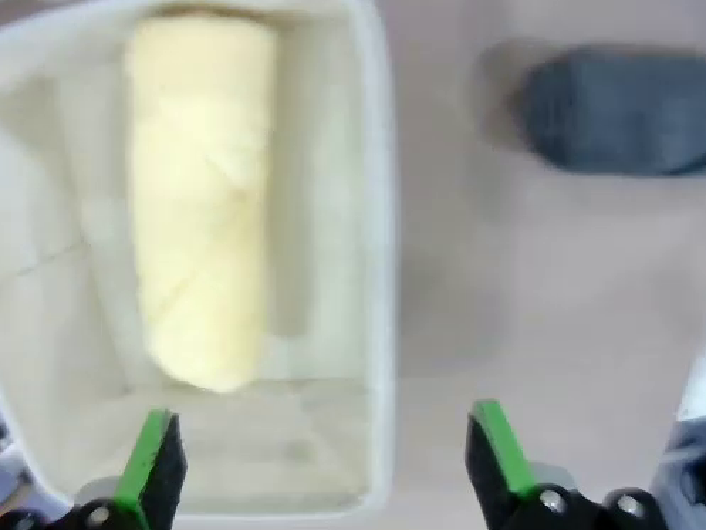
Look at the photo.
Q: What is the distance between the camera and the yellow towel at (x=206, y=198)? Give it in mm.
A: Its depth is about 262 mm.
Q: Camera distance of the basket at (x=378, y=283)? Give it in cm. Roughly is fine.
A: It's 22 cm away.
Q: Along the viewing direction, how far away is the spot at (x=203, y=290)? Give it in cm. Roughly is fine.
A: 28 cm from the camera.
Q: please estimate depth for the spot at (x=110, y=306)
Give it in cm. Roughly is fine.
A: I'd say 36 cm.
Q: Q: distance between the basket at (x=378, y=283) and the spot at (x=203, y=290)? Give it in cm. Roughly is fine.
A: I'd say 11 cm.
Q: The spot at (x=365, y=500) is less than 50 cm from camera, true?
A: Yep.
